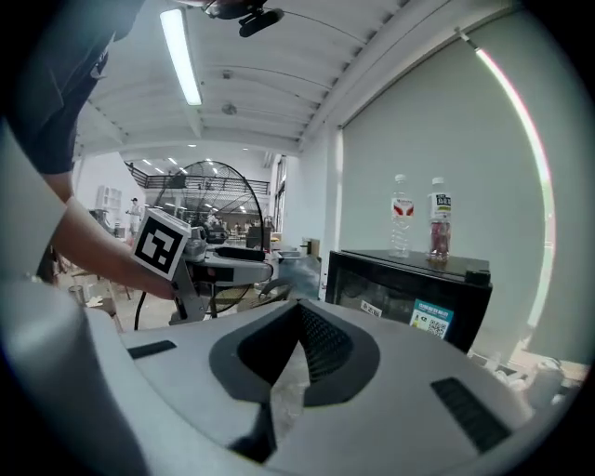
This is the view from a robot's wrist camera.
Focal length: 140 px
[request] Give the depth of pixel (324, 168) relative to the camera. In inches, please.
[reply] Pixel (324, 168) sits about 67.2 inches away.
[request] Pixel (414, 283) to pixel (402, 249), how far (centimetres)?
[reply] ~17.7 centimetres
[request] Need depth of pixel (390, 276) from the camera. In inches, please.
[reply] Around 9.4 inches.
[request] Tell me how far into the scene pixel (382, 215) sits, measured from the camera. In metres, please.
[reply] Approximately 1.130 metres.
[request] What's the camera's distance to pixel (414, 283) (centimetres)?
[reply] 19.5 centimetres from the camera.
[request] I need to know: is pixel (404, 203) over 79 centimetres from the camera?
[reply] nope
